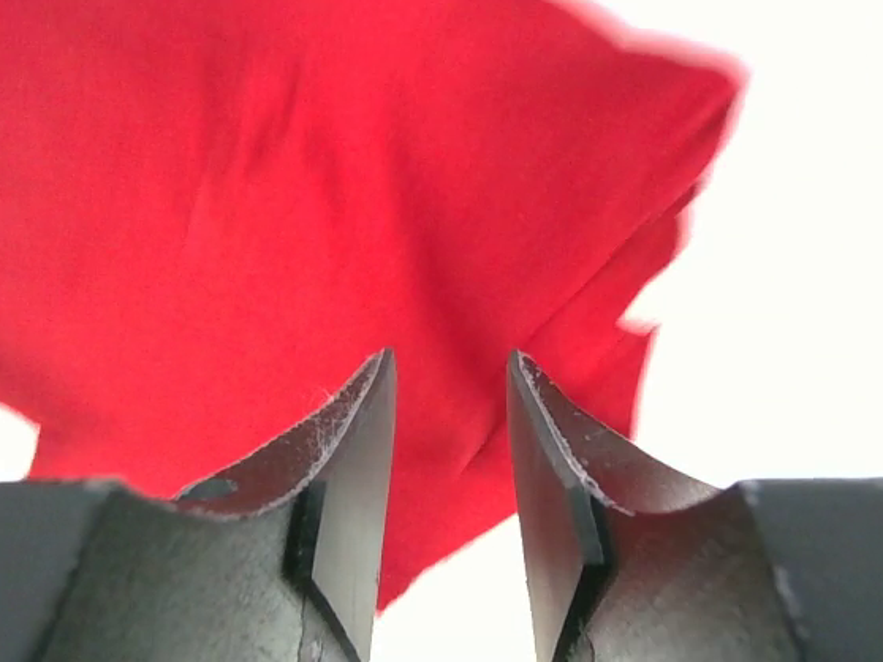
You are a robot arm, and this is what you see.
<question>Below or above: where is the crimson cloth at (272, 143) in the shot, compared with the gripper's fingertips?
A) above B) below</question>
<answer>A</answer>
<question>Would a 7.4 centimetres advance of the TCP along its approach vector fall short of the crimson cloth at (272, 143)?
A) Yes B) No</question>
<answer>A</answer>
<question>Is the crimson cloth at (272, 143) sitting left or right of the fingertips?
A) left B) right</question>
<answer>A</answer>
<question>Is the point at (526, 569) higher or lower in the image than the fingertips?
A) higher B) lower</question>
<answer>B</answer>
